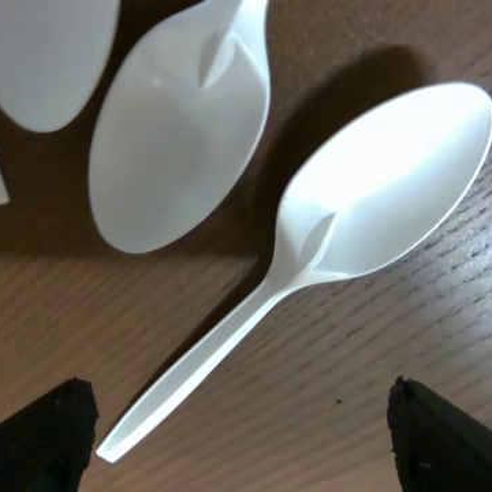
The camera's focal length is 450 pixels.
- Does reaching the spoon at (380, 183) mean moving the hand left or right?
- I'd say right.
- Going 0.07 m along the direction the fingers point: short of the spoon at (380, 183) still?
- No.
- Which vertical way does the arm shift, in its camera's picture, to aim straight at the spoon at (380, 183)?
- Shift up.
